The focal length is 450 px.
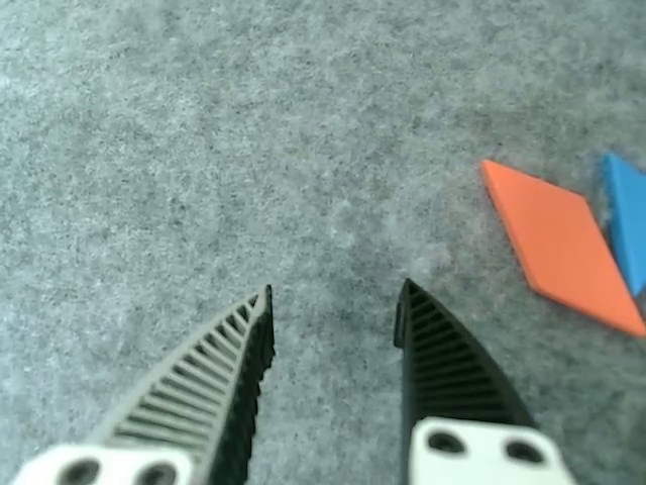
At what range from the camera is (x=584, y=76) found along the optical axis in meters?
0.172

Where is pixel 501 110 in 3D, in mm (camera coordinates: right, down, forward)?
(68, -51, 173)

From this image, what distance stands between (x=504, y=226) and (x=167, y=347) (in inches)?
5.20

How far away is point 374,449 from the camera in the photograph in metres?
0.155

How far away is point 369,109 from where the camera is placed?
180 millimetres

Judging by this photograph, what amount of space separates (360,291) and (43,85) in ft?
0.549

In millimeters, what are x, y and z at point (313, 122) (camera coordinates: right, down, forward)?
(-3, -49, 182)

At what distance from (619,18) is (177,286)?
20.0 cm

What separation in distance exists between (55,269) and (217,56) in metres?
0.110

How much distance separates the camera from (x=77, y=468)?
0.069 meters

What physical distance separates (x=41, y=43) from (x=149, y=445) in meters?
0.206

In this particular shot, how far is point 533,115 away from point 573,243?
52 mm

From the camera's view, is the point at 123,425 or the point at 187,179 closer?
the point at 123,425

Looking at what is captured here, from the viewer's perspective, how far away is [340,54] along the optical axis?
0.612ft

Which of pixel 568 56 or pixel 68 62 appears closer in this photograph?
pixel 568 56

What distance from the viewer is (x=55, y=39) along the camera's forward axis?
207 mm

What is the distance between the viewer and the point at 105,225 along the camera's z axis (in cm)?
18.6

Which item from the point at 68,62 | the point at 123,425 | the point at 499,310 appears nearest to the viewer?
the point at 123,425

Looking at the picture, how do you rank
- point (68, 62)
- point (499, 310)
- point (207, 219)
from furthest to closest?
1. point (68, 62)
2. point (207, 219)
3. point (499, 310)

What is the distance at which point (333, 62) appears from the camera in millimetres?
186

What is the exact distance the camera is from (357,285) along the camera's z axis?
0.546 ft

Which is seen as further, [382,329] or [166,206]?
[166,206]

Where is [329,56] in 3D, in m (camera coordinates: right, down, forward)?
(0.003, -0.077, 0.187)
